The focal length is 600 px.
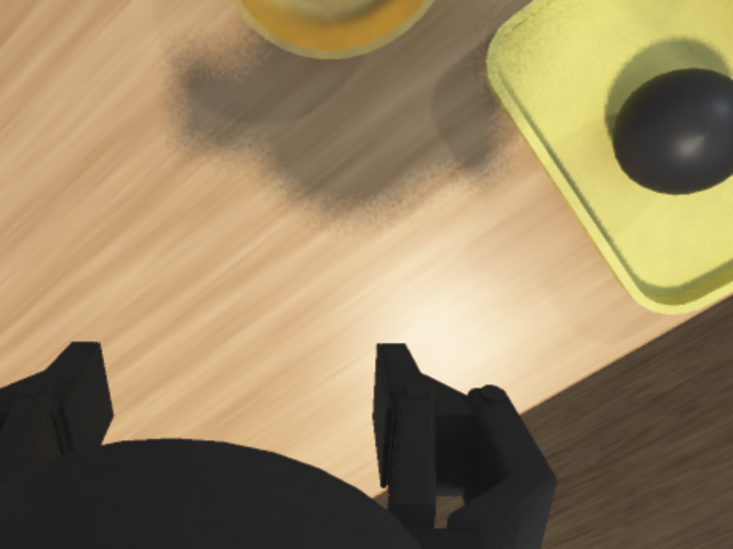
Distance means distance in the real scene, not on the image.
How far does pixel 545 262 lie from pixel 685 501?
424mm

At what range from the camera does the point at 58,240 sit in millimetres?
284

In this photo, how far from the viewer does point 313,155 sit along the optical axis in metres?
0.26

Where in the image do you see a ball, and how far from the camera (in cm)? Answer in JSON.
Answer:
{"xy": [684, 131], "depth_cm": 19.8}

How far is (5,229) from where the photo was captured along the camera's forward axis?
28.7 centimetres

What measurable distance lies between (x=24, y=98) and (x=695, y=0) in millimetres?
283

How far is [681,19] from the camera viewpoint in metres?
0.23

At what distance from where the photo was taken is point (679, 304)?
24.3 cm

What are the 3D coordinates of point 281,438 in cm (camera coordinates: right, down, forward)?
(-4.2, 8.0, 29.5)

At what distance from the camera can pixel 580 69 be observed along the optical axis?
23.6 centimetres

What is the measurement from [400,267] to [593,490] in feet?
1.63

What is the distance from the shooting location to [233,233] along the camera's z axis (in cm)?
27.2

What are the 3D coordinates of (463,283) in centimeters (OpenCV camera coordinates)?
(4.1, 0.4, 26.5)

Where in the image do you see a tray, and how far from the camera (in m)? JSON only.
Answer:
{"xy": [637, 35], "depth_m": 0.231}

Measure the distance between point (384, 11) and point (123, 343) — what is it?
0.20m

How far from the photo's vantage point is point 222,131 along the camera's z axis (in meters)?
0.26
